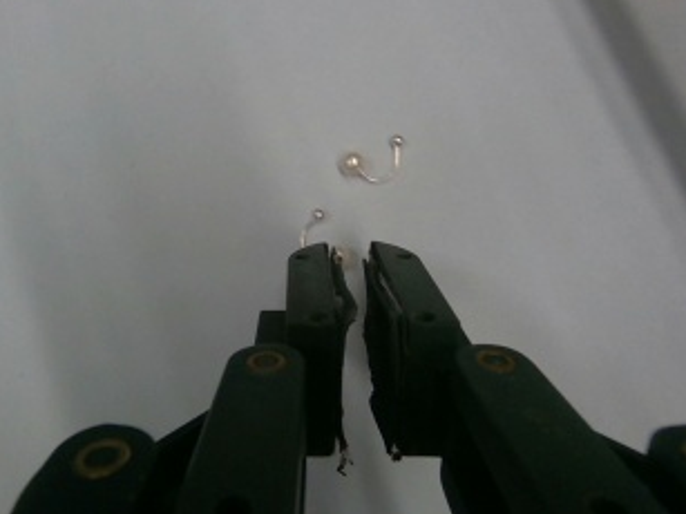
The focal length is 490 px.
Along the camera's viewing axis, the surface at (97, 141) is 13 cm out.
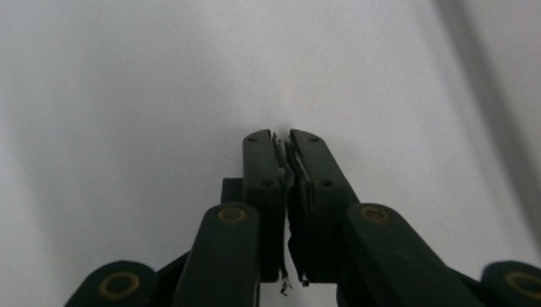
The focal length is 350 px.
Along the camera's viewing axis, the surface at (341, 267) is 8 cm out.
